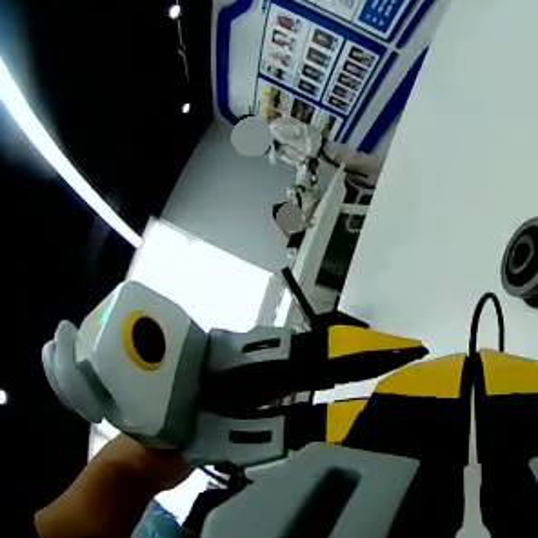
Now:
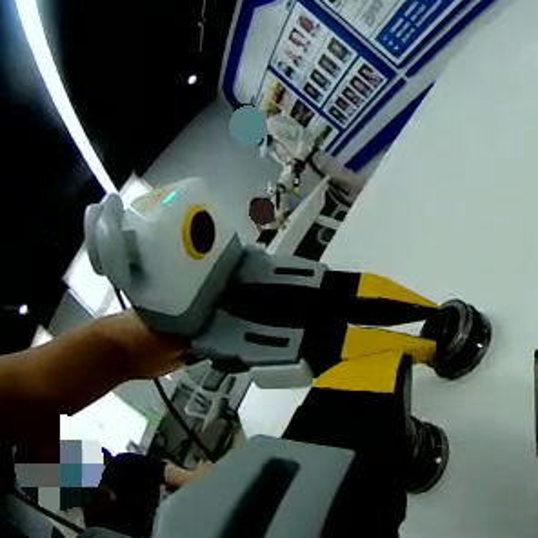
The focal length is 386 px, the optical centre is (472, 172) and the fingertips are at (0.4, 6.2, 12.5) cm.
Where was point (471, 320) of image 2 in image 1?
out of view
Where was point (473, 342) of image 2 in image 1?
out of view
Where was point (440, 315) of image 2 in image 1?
[522, 240]
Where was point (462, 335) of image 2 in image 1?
out of view
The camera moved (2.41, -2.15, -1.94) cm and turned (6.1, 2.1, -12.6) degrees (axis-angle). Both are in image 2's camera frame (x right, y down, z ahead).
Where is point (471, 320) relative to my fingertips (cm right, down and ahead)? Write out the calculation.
Same point in image 1: out of view, so can't triangulate
Depth by eye ~ 19.0 cm
Right of the camera ~ -0.1 cm
Down from the camera ~ 7.7 cm
From the fingertips = (right, down, depth) - fingertips = (-0.1, 7.7, 19.0) - (0.4, 6.2, 12.5) = (-0.5, 1.5, 6.5) cm
Between the fingers? no
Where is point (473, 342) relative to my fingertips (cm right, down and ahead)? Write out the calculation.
Same point in image 1: out of view, so can't triangulate
Depth by eye ~ 18.5 cm
Right of the camera ~ 0.0 cm
Down from the camera ~ 8.8 cm
From the fingertips = (right, down, depth) - fingertips = (0.0, 8.8, 18.5) - (0.4, 6.2, 12.5) = (-0.4, 2.6, 6.0) cm
Between the fingers? no
